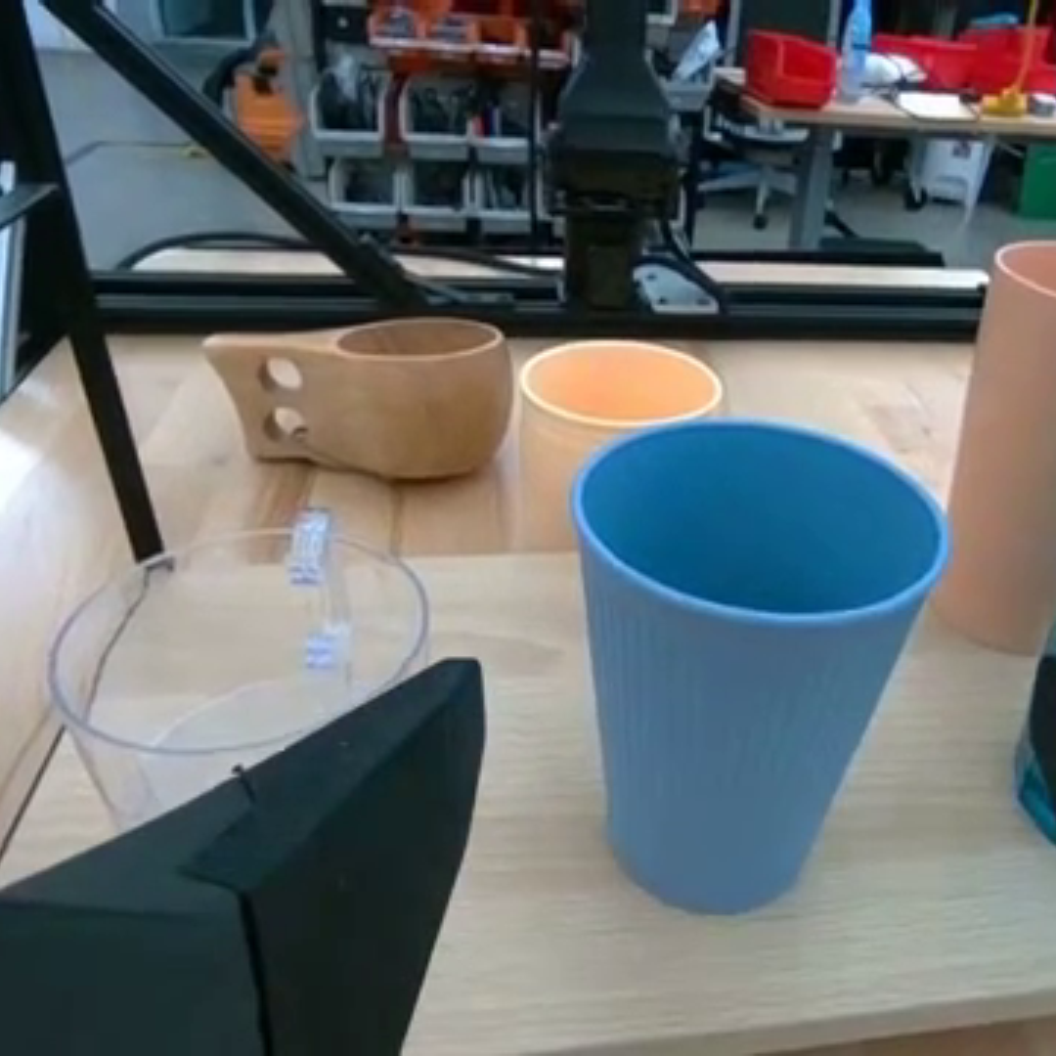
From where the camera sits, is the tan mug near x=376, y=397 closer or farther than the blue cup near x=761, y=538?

farther

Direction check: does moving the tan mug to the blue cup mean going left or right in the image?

right

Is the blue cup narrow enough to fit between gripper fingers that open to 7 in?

Yes.

